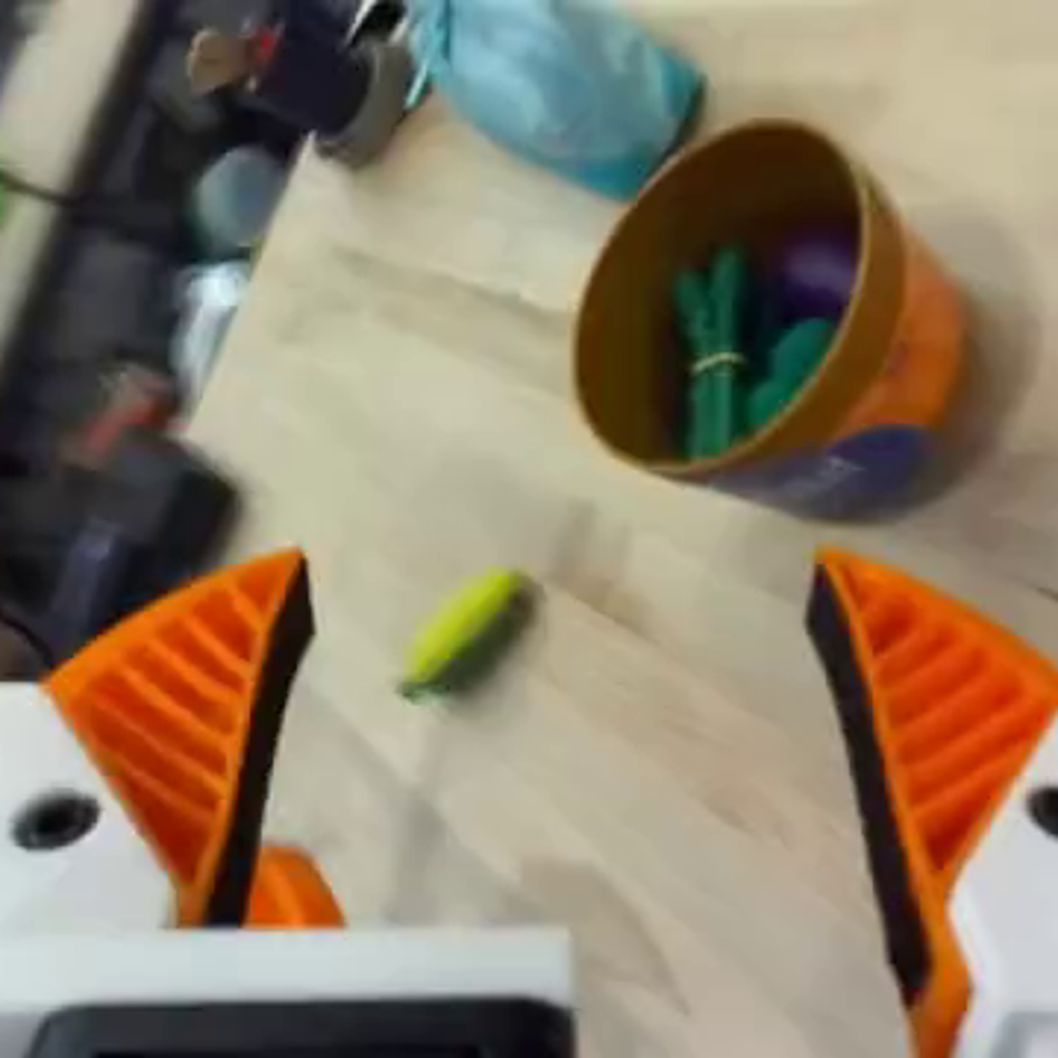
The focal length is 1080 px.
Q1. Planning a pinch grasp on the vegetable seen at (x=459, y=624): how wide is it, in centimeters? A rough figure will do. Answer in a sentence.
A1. To fit around the vegetable seen at (x=459, y=624), the fingers should spread 5 centimeters.

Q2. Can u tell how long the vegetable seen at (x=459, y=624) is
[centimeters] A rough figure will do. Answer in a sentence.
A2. The longest visible dimension of the vegetable seen at (x=459, y=624) is 9 centimeters.

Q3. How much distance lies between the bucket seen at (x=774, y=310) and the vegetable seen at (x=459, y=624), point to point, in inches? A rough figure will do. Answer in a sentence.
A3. The direct distance between the bucket seen at (x=774, y=310) and the vegetable seen at (x=459, y=624) works out to 9 inches.

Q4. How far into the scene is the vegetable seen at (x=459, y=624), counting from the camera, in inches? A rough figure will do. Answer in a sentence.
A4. The vegetable seen at (x=459, y=624) is at a depth of 22 inches.

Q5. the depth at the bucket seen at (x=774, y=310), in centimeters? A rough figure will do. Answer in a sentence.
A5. Along the camera's viewing axis, the bucket seen at (x=774, y=310) is 45 centimeters out.

